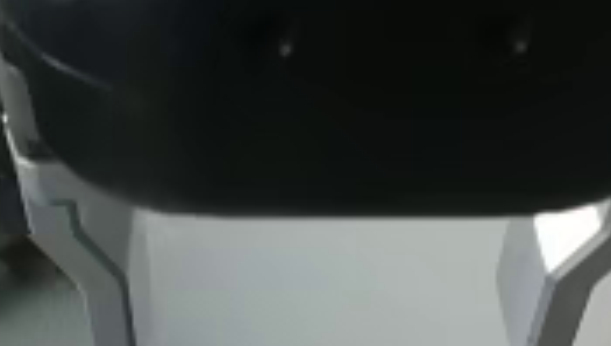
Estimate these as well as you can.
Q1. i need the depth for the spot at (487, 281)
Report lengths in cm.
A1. About 157.6 centimetres from the camera.

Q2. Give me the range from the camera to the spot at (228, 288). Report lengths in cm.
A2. Roughly 184.3 centimetres.

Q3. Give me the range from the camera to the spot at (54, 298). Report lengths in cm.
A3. The depth is 222.2 centimetres.

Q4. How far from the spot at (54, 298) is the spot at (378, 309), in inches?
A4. Just about 33.1 inches.

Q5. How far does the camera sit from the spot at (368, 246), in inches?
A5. Approximately 65.4 inches.

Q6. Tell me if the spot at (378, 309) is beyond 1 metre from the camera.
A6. Yes.

